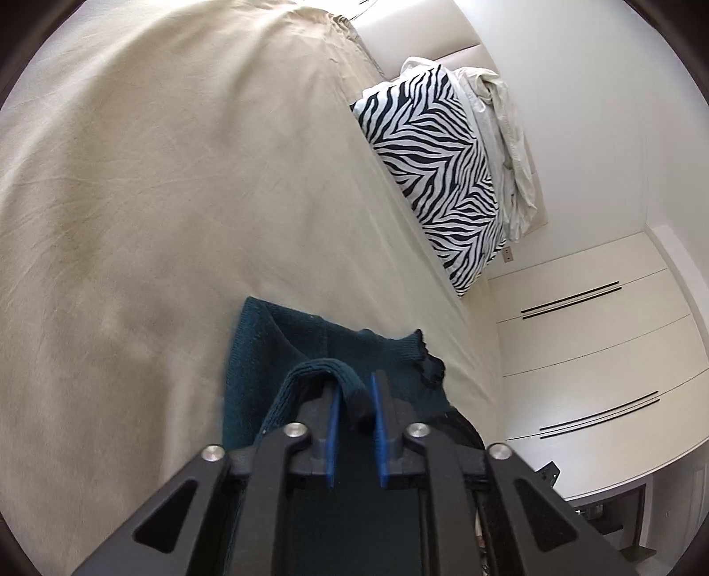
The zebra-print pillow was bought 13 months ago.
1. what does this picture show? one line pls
A gripper at a dark teal cloth item on a beige-covered bed, with a zebra-print pillow further back.
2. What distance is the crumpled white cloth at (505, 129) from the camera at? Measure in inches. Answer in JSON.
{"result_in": 22.3}
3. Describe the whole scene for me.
A two-jaw gripper is over a bed with a beige sheet, right at a piece of dark teal fabric. A black and white zebra-print pillow and some rumpled white cloth are at the far side of the bed. Cream cabinets with long dark handles stand beyond it on the right.
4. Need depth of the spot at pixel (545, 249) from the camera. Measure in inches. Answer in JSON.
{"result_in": 74.0}
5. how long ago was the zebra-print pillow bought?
13 months ago
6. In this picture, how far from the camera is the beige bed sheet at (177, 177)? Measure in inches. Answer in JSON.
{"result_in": 4.9}
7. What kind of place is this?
It looks like a bedroom.
